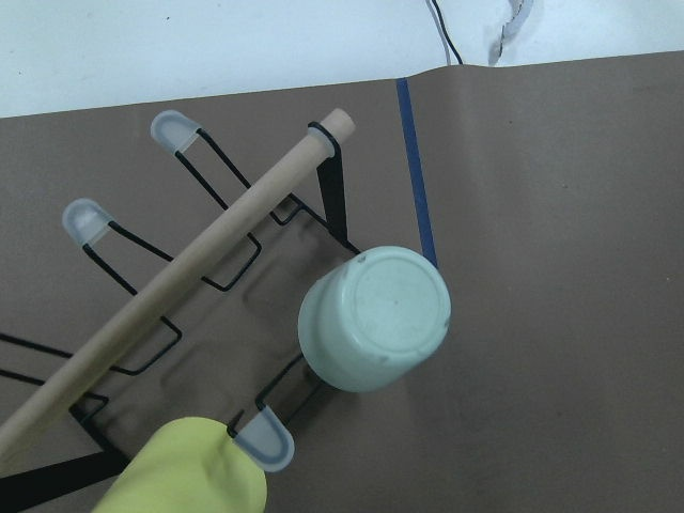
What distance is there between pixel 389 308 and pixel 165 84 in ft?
1.486

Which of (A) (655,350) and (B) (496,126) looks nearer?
(A) (655,350)

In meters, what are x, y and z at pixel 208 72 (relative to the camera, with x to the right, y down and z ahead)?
(-0.151, -0.211, 0.561)

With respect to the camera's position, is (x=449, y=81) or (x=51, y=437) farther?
(x=449, y=81)

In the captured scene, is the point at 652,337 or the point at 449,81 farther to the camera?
the point at 449,81

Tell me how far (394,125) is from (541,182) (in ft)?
0.429

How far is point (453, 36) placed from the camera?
56.4 cm

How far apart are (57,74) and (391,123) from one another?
1.319 feet

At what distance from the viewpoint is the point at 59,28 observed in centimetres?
57.7

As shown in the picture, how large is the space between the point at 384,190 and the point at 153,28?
14.52 inches

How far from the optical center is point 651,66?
0.438m

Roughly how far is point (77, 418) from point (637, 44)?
0.672m

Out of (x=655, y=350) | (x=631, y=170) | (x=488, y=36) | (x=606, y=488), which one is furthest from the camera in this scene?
(x=488, y=36)

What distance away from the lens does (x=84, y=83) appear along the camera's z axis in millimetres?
559

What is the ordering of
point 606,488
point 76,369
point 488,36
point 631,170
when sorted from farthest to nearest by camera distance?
point 488,36, point 631,170, point 606,488, point 76,369

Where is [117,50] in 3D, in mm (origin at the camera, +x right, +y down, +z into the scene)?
(-259, -240, 569)

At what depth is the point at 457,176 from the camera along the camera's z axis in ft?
1.358

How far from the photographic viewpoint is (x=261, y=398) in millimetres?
360

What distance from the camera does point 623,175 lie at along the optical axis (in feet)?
1.357

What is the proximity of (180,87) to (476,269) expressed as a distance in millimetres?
387

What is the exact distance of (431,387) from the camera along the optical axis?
0.373m

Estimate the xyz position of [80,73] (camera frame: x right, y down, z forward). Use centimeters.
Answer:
(-29.7, -21.2, 56.3)

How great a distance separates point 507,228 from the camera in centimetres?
40.3
